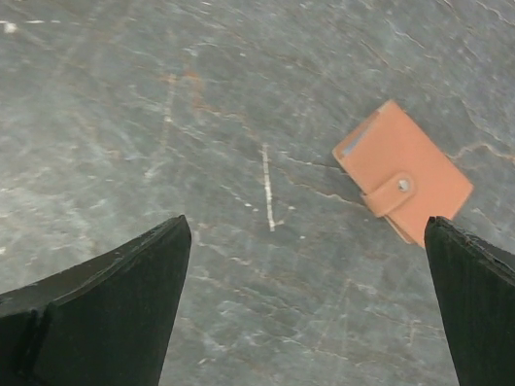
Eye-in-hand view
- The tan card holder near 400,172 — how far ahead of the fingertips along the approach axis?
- Approx. 137 millimeters
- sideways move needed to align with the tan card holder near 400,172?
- 74 millimeters right
